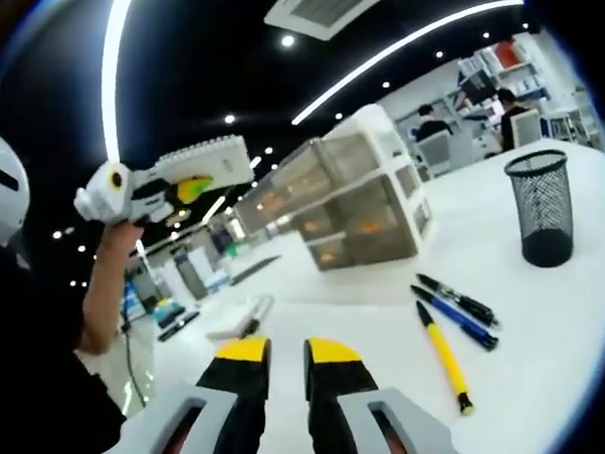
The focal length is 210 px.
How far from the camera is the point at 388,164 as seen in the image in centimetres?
28.6

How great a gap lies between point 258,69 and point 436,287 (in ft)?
10.007

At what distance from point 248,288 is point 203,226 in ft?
21.076

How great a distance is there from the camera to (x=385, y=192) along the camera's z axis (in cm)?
28.6

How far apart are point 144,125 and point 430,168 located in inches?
136.14

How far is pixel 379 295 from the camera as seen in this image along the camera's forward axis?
256 millimetres

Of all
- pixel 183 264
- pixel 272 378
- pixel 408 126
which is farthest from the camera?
pixel 408 126

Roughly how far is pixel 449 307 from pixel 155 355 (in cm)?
59.2

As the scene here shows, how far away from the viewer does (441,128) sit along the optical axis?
1704mm

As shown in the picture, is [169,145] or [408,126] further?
[408,126]

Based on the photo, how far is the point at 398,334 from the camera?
16.9 cm

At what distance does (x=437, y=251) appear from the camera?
27.6 centimetres

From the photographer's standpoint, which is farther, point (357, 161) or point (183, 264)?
point (183, 264)

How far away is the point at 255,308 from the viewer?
15.36 inches

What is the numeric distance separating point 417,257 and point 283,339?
0.232 metres

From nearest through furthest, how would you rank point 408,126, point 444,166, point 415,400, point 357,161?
point 415,400, point 357,161, point 444,166, point 408,126

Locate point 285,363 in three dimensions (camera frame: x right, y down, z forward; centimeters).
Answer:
(-1.7, 15.3, 20.4)

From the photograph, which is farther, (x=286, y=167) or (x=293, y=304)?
(x=293, y=304)

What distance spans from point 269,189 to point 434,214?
1.266 feet

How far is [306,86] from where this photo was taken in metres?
3.148

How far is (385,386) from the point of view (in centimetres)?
12.0

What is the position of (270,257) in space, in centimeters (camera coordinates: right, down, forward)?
(-15.1, 14.6, 100.5)

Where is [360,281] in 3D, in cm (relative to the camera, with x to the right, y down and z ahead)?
(9.3, 8.7, 32.5)
